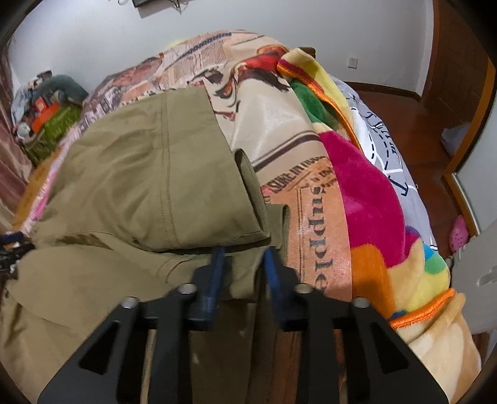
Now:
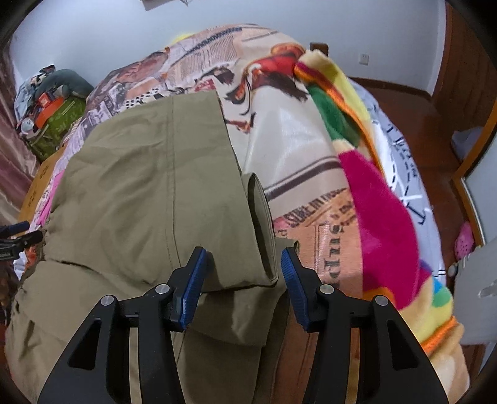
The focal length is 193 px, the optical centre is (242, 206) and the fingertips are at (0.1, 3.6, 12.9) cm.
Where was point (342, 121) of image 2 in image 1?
[322, 109]
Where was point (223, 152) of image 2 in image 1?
[212, 129]
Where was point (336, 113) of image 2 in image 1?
[316, 102]
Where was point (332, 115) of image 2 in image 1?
[312, 104]
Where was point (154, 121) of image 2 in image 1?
[149, 111]
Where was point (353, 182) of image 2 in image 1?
[333, 158]
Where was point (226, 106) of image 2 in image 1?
[215, 101]
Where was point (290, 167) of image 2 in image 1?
[272, 143]
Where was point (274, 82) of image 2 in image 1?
[257, 76]
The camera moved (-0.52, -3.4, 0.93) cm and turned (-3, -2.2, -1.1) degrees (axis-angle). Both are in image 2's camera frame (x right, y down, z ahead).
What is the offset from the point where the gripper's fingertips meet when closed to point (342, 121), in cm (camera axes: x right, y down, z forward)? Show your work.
In image 1: (322, 109)
Lens distortion: too large to triangulate
Estimated depth ≈ 19.8 cm
Right of the camera ≈ 12.3 cm
Down from the camera ≈ -10.6 cm
From the fingertips = (right, down, depth) − fingertips = (12.3, -10.6, 19.8) − (0.1, 3.6, 12.9) = (12.2, -14.2, 6.9) cm
If I closed now, would that point be between the fingertips? no
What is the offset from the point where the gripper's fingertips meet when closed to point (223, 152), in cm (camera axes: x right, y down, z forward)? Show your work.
In image 1: (212, 129)
Lens distortion: too large to triangulate
Estimated depth ≈ 17.3 cm
Right of the camera ≈ -1.8 cm
Down from the camera ≈ -5.0 cm
From the fingertips = (right, down, depth) − fingertips = (-1.8, -5.0, 17.3) − (0.1, 3.6, 12.9) = (-1.9, -8.6, 4.4) cm
If I closed now, would that point be between the fingertips? no
